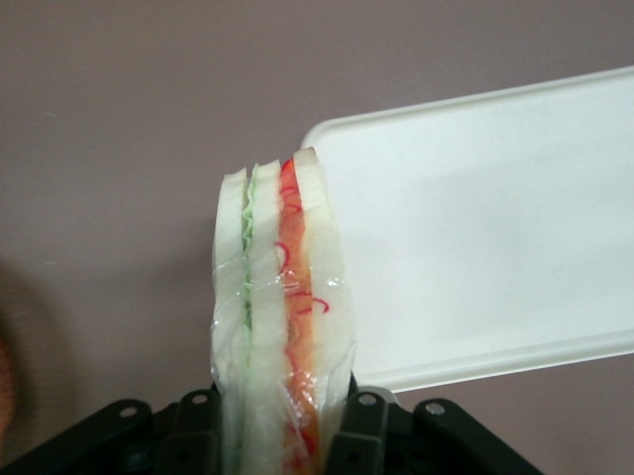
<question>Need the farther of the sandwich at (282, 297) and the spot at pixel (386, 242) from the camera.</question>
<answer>The spot at pixel (386, 242)</answer>
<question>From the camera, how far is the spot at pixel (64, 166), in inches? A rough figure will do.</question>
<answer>Approx. 14 inches</answer>
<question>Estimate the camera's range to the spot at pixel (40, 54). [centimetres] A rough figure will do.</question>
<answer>Approx. 34 centimetres</answer>
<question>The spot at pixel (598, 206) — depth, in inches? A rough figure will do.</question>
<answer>Approx. 14 inches</answer>
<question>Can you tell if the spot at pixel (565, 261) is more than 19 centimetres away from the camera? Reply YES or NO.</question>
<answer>YES</answer>
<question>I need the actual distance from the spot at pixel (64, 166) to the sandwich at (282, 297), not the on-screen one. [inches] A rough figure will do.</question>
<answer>Approx. 13 inches</answer>
